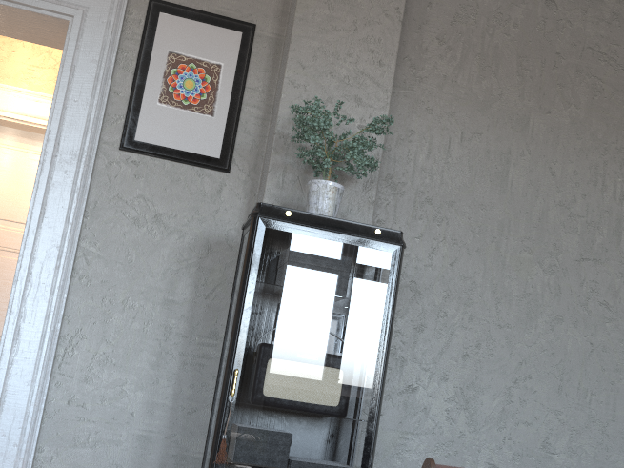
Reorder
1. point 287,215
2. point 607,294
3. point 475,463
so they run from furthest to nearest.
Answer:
point 607,294, point 475,463, point 287,215

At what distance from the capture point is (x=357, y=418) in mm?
2945

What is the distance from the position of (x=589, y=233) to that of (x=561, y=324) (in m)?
0.46

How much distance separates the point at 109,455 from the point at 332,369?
1035 mm

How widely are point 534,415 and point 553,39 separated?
179cm

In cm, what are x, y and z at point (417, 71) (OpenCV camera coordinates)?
(49, -74, 388)

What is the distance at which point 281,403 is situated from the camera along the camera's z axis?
290 centimetres

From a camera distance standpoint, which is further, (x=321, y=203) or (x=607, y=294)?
(x=607, y=294)

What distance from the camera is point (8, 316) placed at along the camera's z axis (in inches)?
133

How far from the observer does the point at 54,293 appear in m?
3.39

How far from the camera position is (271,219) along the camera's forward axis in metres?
2.99

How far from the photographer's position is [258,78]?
3.72 meters

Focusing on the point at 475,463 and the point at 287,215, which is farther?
the point at 475,463

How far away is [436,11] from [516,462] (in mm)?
2098

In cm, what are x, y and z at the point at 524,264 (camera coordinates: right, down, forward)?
(98, 14, 384)

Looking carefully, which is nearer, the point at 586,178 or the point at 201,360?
the point at 201,360

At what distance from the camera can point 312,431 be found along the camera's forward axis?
9.54ft

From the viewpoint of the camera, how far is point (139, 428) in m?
3.39

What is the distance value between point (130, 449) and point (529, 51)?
8.36ft

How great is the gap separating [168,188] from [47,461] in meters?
1.18

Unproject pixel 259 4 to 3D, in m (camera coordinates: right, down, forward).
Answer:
(-0.23, -1.00, 3.78)

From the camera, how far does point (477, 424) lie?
3673 mm

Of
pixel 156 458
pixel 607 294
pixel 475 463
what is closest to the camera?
pixel 156 458
